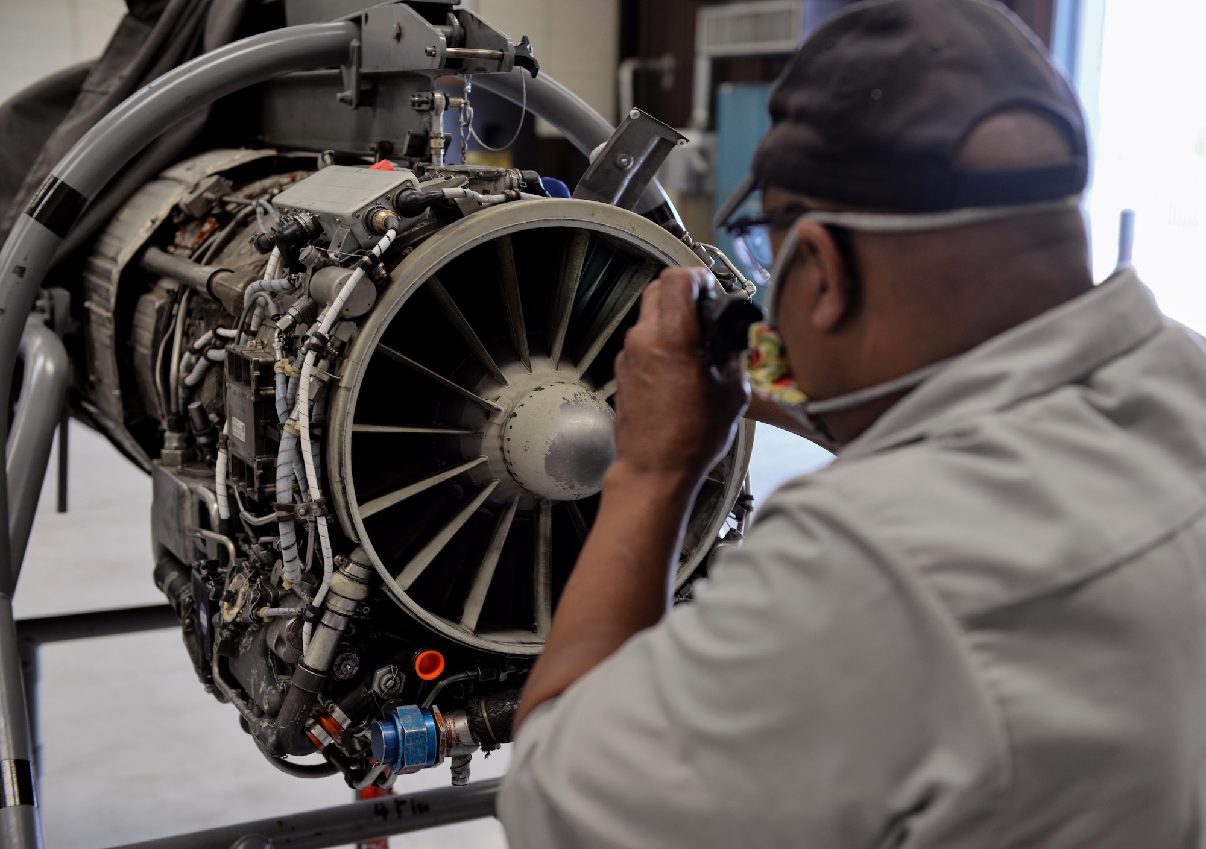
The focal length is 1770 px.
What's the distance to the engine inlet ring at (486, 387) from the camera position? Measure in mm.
Somewhere near 1859 mm.
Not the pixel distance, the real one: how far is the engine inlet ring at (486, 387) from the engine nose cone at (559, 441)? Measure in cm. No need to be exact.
Roughly 13 cm.
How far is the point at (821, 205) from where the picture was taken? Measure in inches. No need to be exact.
It's about 50 in away.
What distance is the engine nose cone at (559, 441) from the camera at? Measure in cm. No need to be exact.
Depth: 177 cm.
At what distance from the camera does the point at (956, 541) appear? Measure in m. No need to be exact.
1.17 m.
